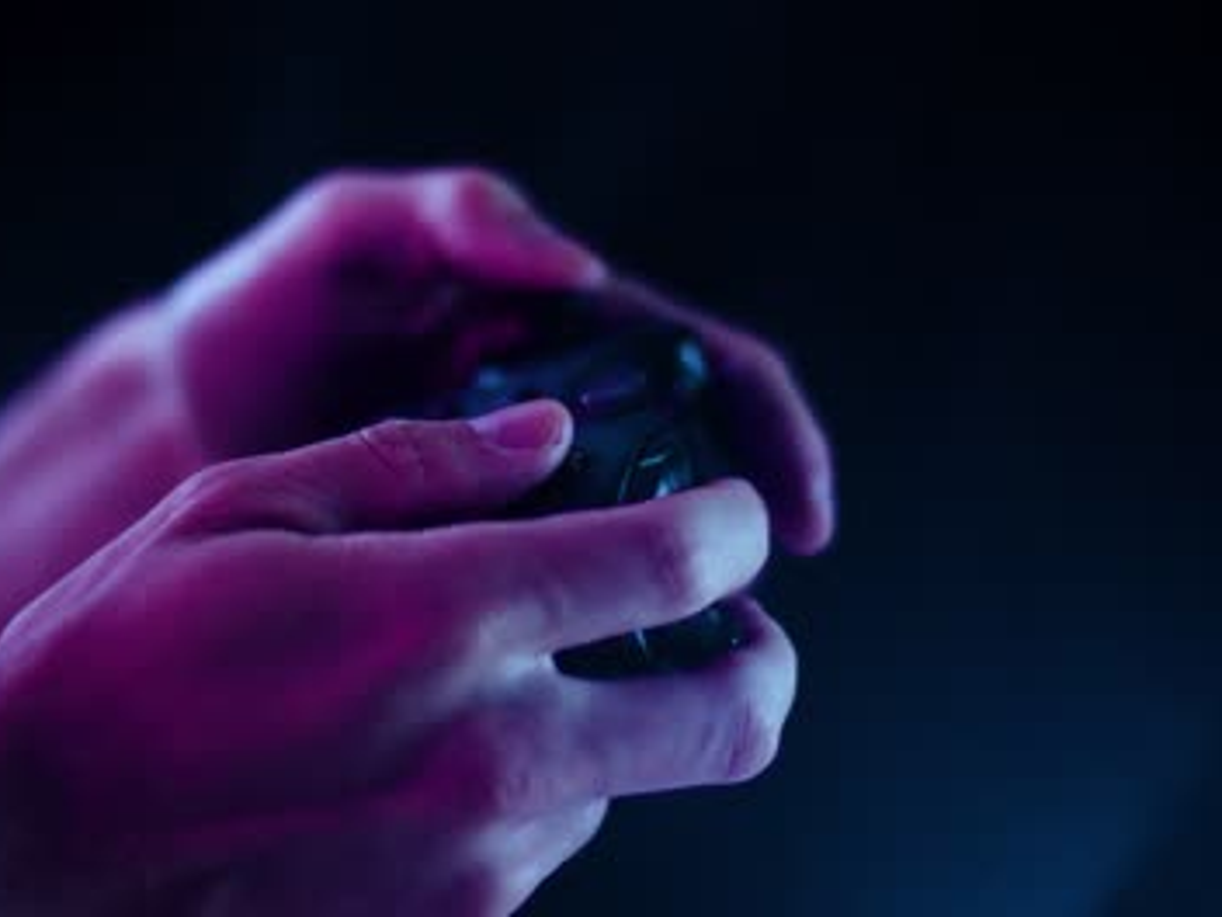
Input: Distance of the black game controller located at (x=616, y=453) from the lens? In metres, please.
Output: roughly 0.414 meters
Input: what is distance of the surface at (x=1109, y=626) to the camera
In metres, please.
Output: roughly 0.480 meters
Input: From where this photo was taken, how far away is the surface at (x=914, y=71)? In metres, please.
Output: roughly 0.528 meters
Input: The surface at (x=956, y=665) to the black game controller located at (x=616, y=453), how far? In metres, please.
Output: roughly 0.117 meters
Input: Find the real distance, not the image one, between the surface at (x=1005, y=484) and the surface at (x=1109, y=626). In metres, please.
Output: roughly 0.040 meters
